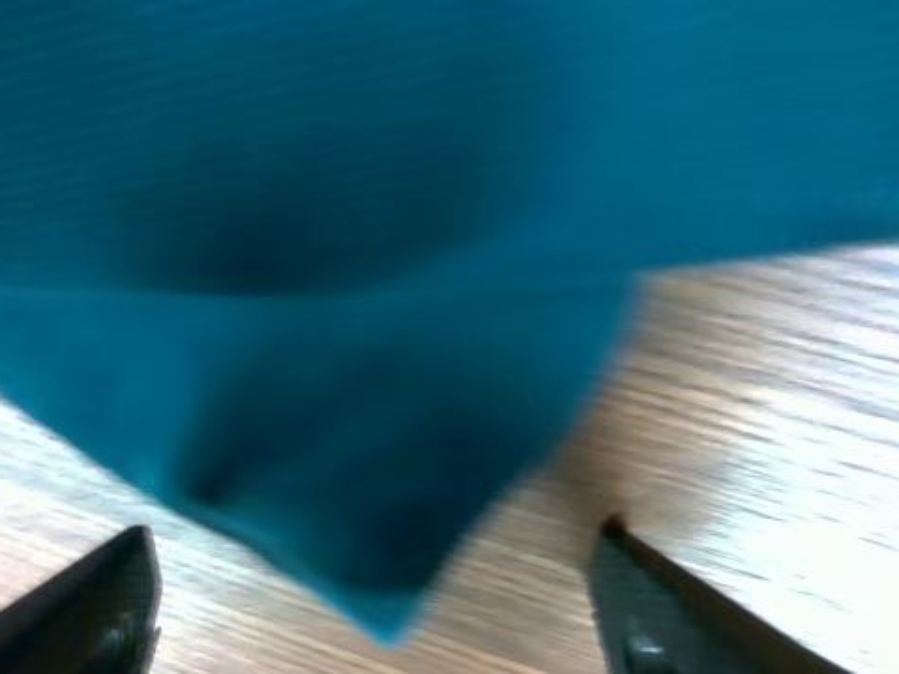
how much do i slide the jaws over and up or down so they're lined up on the blue fabric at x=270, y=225
(Unit: cm)
left by 1.8, up by 4.8

Tell me the distance from the camera to the blue fabric. (Unit: cm)
9.3

